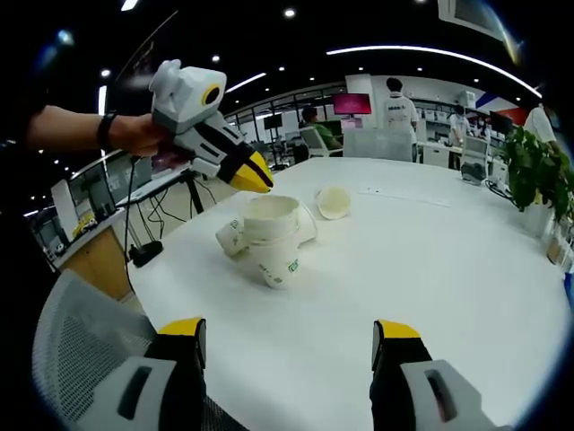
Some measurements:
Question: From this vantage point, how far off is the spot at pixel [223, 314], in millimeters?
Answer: 233

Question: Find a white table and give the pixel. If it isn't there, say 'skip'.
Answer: [430, 269]

